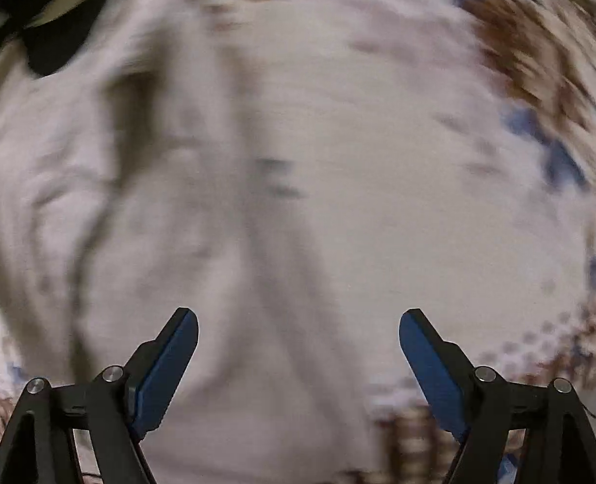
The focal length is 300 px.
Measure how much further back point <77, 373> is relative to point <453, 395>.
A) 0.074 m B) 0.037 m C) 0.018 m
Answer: A) 0.074 m
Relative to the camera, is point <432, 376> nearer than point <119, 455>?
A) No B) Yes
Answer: A) No
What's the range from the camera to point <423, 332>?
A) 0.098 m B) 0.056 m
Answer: A) 0.098 m
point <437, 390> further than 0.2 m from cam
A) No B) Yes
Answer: A) No
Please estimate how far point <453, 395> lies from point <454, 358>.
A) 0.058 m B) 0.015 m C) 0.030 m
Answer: B) 0.015 m
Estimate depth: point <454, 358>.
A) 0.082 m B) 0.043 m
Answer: A) 0.082 m
